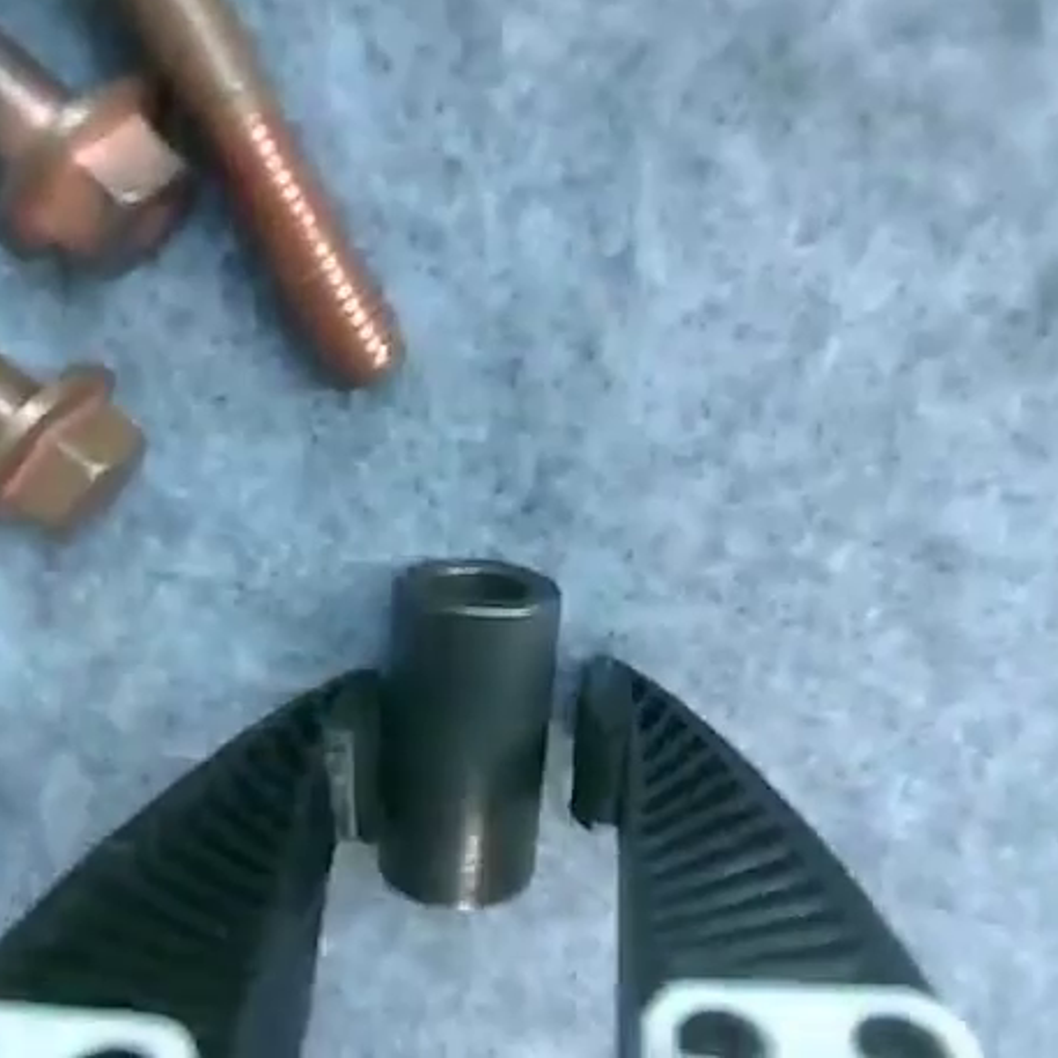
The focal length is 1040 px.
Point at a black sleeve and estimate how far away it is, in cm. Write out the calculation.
Location: (468, 642)
Edges: (441, 904), (481, 561)
Size in the image = √((481 − 441)² + (904 − 561)²) = 345 px
Real size ≈ 3.7 cm
Distance = focal length × real size / size in the image = 1040 × 3.7 / 345 = 11.2 cm
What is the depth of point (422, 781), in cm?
10.9
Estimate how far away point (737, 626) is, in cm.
11.9
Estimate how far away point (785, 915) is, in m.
0.09
